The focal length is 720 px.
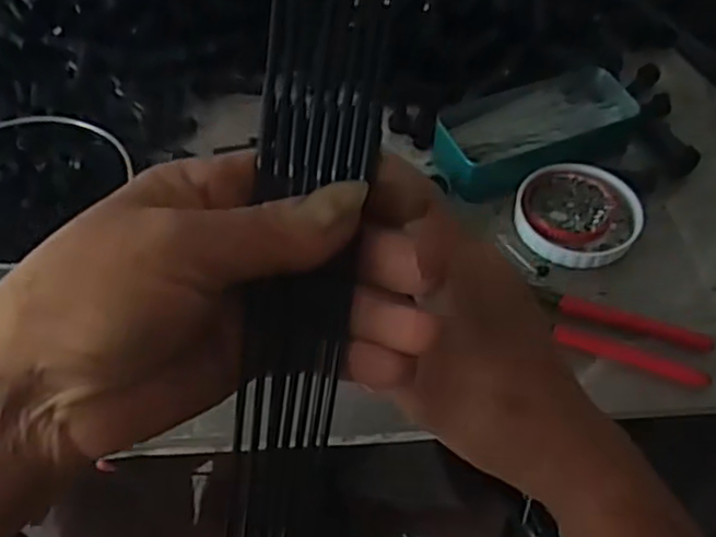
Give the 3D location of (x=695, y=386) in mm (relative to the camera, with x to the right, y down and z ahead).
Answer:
(217, 76, 455)

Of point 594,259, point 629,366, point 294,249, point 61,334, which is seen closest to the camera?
point 61,334

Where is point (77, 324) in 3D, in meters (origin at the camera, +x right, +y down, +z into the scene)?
(-0.071, 0.015, 0.184)

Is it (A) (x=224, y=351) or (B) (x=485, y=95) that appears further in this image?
(B) (x=485, y=95)

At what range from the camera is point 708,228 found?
0.548m

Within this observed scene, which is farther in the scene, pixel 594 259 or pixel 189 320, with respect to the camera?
pixel 594 259

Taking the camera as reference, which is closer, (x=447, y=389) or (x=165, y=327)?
(x=165, y=327)

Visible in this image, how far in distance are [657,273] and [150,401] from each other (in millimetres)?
415

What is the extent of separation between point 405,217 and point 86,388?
104mm

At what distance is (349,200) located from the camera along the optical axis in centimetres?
21.9

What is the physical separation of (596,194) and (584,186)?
0.036ft

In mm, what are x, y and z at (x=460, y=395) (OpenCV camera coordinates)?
(38, 47, 262)

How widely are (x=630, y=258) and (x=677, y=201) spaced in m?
0.084

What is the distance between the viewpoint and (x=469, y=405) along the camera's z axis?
0.261 meters

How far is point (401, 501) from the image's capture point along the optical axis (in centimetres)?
115.7

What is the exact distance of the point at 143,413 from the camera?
211mm

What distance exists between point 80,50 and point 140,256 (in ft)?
1.605

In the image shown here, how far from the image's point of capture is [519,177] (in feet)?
1.814

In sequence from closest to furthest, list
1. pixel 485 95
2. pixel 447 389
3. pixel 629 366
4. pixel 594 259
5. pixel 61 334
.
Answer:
pixel 61 334
pixel 447 389
pixel 629 366
pixel 594 259
pixel 485 95

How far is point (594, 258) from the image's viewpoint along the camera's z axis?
0.516 m

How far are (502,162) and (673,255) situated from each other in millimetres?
142

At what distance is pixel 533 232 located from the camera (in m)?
0.528

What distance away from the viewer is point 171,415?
0.725ft
